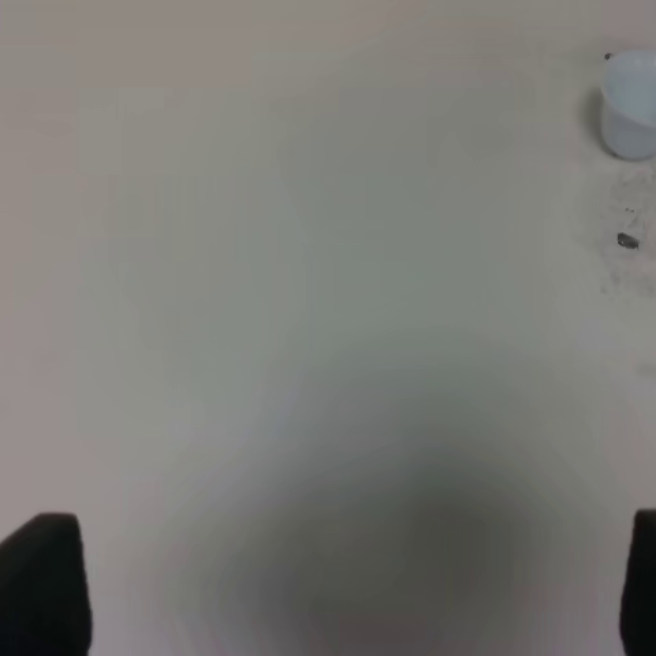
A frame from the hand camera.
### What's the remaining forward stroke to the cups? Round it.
~37 cm

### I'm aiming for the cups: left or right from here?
right

